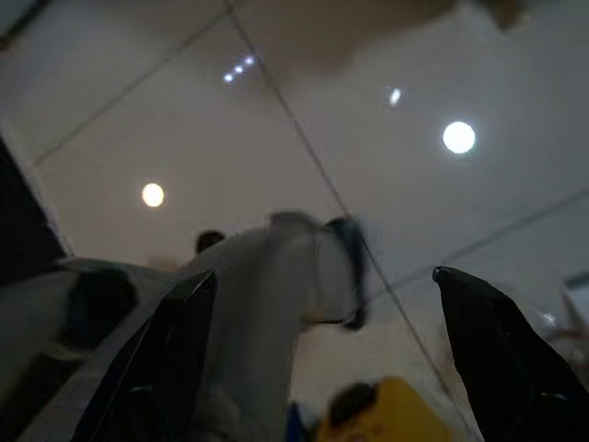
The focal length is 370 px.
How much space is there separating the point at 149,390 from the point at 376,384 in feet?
2.046

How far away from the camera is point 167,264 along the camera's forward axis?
689mm

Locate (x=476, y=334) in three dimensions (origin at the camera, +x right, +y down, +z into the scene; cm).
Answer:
(4.4, 2.9, 9.1)

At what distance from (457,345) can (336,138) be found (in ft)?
1.776

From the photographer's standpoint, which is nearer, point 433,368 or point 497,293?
point 497,293

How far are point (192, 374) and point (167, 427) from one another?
0.051ft

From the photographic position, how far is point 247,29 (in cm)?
62.8

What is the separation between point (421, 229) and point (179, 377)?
22.10 inches

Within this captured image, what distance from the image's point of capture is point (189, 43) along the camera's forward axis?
65.6 centimetres

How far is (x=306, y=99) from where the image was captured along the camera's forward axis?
0.624 metres

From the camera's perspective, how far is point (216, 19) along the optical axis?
0.638 meters

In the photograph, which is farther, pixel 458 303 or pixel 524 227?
pixel 524 227

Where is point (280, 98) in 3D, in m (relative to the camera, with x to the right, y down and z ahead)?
(-0.025, -0.200, 0.633)

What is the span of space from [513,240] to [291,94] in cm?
42.3

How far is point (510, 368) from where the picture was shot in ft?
0.253

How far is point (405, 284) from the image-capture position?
2.004 feet

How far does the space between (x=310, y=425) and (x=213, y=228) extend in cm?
37.9

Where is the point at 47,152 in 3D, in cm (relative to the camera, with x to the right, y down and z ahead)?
(-49.2, -12.7, 74.0)

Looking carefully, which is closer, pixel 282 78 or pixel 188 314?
pixel 188 314

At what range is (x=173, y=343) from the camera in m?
0.082

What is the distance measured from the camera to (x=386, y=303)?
2.029 feet
